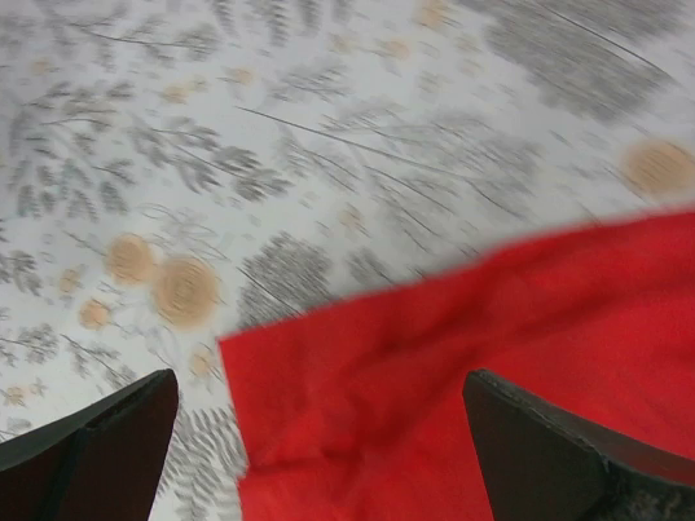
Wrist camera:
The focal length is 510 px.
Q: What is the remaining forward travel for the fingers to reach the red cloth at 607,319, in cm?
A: Looking down the gripper's axis, the fingertips are behind the red cloth at 607,319 by 5.9 cm.
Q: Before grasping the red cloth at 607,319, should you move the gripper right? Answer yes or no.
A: yes
